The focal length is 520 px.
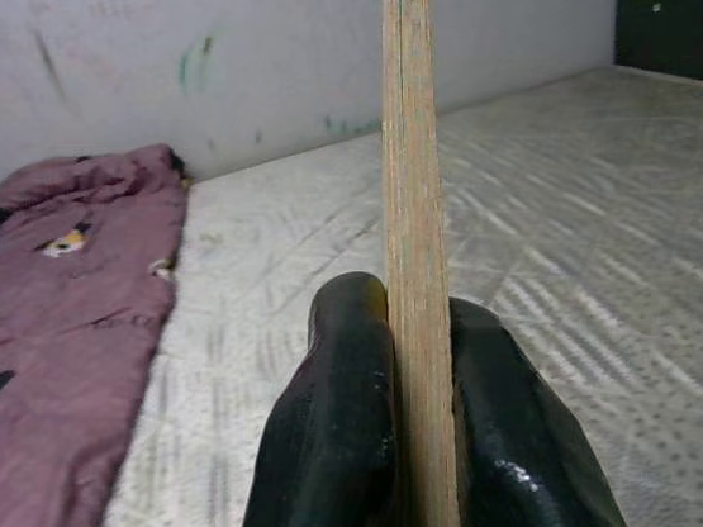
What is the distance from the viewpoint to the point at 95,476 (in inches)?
21.72

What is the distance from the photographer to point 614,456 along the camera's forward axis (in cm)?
45.7

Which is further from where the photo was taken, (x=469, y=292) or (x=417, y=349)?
(x=469, y=292)

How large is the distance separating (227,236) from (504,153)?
1.993 feet

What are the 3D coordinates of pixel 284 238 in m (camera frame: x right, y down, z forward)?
(-0.127, -0.046, 0.979)

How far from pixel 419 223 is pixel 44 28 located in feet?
4.547

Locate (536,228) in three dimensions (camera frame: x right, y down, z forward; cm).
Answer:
(29.4, -5.6, 81.9)

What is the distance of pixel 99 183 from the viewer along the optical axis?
125.6 cm

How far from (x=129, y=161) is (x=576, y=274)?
1.039 m

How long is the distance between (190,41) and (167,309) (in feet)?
2.405

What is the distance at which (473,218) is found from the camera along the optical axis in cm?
89.0

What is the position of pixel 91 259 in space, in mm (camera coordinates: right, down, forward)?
(-507, -8, 1023)

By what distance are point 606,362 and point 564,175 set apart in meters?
0.502

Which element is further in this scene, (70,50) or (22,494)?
(70,50)

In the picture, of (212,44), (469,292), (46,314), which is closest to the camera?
(469,292)

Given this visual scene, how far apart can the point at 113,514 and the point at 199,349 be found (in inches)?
9.92

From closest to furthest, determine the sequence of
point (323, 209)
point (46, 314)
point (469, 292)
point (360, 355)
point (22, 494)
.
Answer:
point (360, 355)
point (22, 494)
point (469, 292)
point (46, 314)
point (323, 209)

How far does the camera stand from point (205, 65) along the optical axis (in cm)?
127.9

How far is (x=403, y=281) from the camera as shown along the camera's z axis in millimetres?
82

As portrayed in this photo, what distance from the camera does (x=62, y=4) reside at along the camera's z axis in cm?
116.5

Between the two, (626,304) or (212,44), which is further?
(212,44)

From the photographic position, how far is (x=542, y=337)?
609 millimetres

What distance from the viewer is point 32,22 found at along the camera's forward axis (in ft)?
3.827
